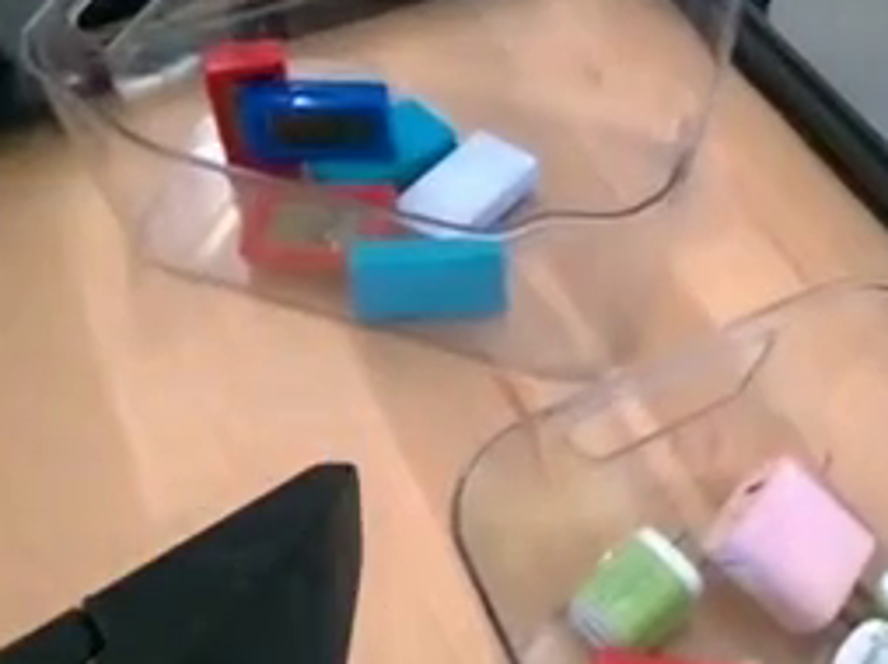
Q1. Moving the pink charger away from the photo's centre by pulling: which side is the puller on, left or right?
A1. right

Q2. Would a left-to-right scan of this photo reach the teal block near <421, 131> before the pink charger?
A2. yes

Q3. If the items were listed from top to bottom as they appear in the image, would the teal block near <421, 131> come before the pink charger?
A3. yes

